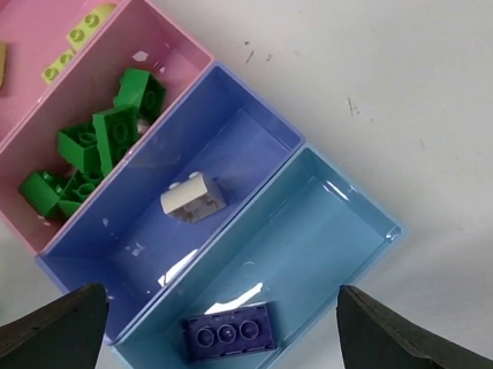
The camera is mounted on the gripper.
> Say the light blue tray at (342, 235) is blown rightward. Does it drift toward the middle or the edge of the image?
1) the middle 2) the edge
2) the edge
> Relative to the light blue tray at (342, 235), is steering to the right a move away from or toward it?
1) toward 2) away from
1) toward
